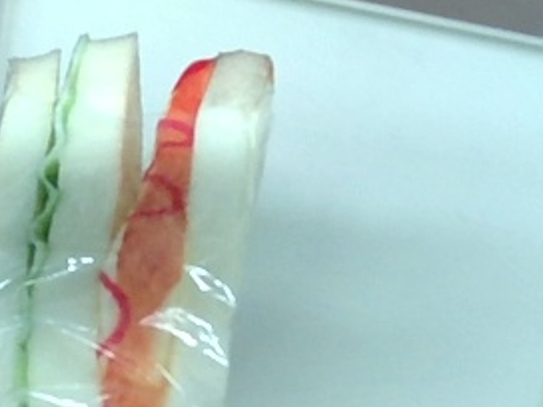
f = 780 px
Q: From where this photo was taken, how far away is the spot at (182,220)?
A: 124 mm
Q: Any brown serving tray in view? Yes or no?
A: no
